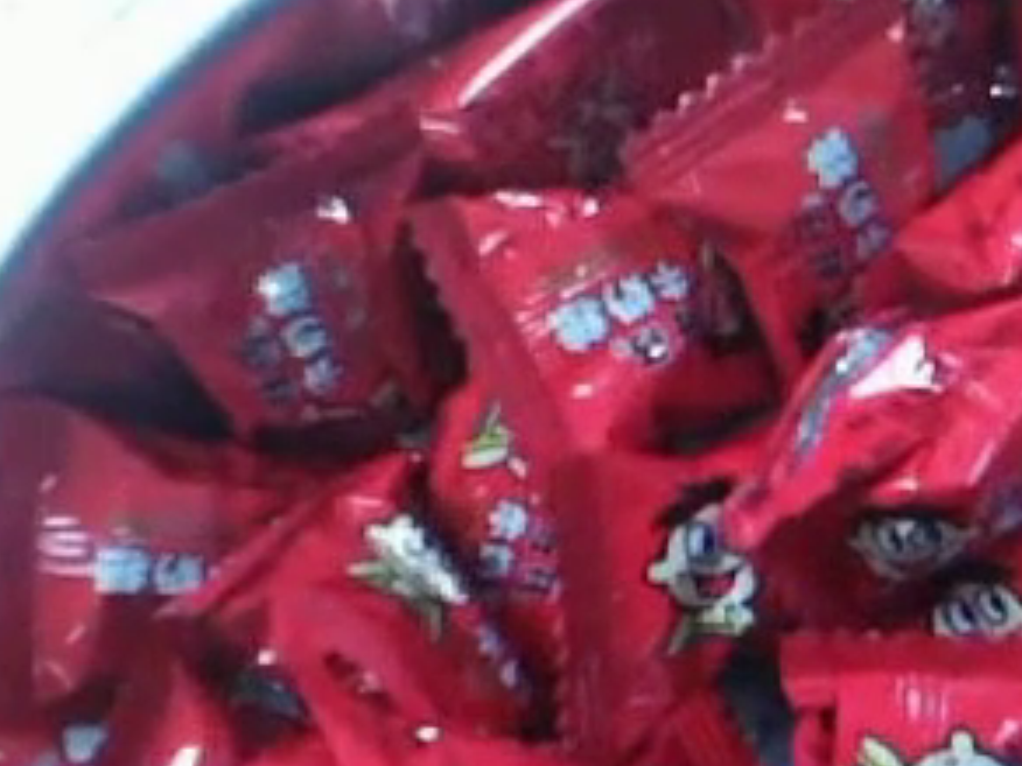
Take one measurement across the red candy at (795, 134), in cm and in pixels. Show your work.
True size ≈ 2.2 cm
Opposite edges: (740, 63), (885, 248)
Size in pixels = √((885 - 740)² + (248 - 63)²) = 235 px
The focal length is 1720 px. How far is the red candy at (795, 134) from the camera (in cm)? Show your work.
Distance from the camera = focal length × true size / size in pixels = 1720 × 2.2 / 235 = 16.1 cm
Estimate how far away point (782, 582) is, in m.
0.156
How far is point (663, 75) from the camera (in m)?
0.163
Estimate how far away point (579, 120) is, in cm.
16.3
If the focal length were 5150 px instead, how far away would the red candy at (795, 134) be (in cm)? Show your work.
Distance from the camera = focal length × true size / size in pixels = 5150 × 2.2 / 235 = 48.2 cm
